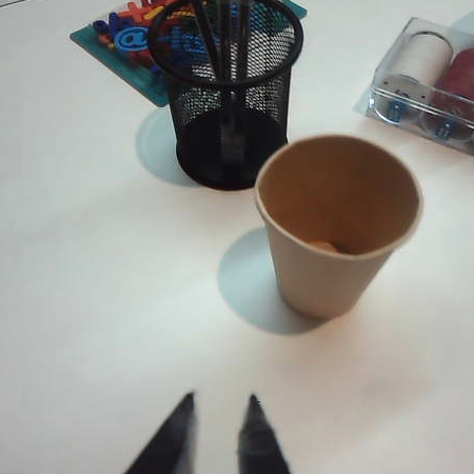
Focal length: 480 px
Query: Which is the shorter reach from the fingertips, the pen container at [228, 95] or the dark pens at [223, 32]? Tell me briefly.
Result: My pick is the pen container.
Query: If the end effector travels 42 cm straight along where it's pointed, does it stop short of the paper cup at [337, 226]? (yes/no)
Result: no
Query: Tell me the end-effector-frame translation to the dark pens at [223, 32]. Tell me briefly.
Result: Shift 2.0 cm left, 3.8 cm up and 25.6 cm forward.
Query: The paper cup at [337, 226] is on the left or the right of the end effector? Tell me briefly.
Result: My answer: right.
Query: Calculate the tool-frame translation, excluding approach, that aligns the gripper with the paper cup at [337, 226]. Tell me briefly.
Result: The gripper should go 5.1 cm right and 6.5 cm down.
